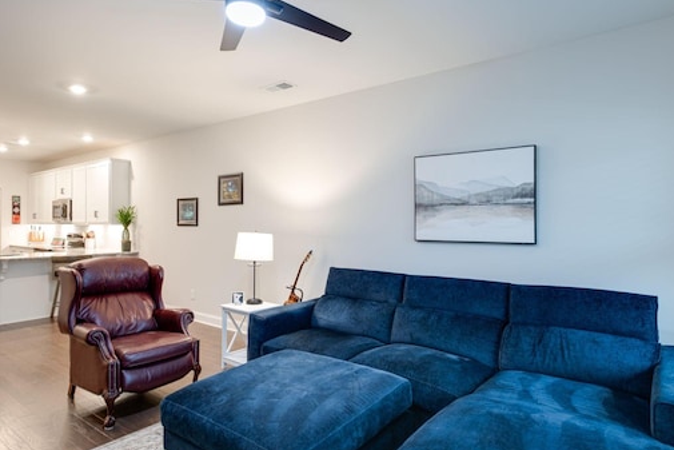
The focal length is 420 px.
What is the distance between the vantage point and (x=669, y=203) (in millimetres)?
2557

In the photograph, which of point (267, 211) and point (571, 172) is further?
point (267, 211)

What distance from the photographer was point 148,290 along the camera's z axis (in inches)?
145

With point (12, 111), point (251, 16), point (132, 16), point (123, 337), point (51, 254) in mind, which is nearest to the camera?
point (251, 16)

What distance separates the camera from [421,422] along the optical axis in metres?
2.44

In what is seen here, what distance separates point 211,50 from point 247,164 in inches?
76.3

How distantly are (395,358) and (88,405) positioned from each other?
2.27m

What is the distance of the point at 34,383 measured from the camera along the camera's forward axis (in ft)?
11.3

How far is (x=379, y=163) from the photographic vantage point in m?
3.84

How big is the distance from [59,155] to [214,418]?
785 cm

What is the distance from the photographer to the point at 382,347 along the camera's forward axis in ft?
9.46

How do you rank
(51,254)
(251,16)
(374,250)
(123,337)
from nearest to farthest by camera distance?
(251,16) → (123,337) → (374,250) → (51,254)

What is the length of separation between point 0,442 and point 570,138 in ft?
13.4

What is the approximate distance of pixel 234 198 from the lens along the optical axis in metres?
5.05

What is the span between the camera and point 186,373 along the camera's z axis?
3182 mm

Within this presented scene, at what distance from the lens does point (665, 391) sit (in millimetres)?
1769

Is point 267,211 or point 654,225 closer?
point 654,225

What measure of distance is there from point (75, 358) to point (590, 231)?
3.75m

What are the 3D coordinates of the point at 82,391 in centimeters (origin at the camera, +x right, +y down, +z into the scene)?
(-200, 131, 333)

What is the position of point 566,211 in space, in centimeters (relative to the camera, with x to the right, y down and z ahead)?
(159, -9, 290)

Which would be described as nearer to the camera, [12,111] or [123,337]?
[123,337]

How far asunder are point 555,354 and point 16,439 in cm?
325

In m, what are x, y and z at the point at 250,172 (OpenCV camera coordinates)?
(-1.01, -0.61, 4.89)
